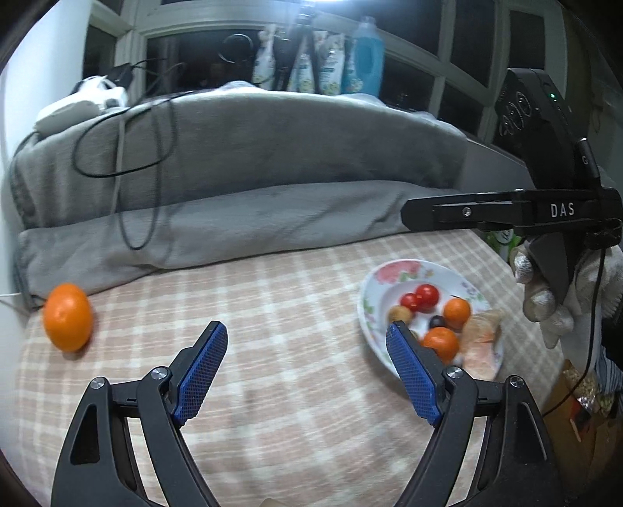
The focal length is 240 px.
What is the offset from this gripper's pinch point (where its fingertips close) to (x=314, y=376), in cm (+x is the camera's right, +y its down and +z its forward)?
(0.6, 6.7, 6.2)

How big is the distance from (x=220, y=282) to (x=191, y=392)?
0.205 m

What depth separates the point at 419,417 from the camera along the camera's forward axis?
0.159 m

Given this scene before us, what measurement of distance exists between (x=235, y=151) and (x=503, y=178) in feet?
2.391

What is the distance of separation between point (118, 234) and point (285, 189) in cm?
22.6

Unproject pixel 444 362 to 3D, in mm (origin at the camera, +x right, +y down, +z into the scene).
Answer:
(125, 94, 177)

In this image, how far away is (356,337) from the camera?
0.228 metres

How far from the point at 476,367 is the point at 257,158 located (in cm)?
32.9

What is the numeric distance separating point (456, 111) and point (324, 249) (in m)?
1.626

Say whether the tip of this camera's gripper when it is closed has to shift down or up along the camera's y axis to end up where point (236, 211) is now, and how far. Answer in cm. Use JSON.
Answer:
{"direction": "up", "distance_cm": 9.1}

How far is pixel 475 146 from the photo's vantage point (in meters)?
0.394

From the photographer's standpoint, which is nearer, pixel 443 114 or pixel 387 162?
pixel 387 162

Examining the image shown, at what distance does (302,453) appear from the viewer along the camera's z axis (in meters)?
0.135

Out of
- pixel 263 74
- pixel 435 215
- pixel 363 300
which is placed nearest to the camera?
pixel 435 215

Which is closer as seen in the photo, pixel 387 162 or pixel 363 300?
pixel 363 300

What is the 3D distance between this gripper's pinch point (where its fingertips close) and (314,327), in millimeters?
108

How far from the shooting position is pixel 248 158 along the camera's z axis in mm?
276

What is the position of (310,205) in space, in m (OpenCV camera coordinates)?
(0.004, -0.072, 0.314)

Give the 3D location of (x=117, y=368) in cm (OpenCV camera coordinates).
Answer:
(-18.1, 10.4, 15.7)

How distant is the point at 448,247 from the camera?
1.236 ft

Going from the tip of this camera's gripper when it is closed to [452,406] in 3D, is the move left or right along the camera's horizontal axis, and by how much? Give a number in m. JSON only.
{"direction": "right", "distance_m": 0.045}

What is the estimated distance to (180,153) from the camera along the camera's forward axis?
9.26 inches

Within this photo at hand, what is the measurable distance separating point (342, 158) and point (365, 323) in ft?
0.775

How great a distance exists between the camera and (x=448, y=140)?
1.175ft

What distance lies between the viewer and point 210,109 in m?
0.217

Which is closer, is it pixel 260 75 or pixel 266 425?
pixel 266 425

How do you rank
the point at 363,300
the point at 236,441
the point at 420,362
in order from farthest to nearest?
the point at 363,300 → the point at 236,441 → the point at 420,362
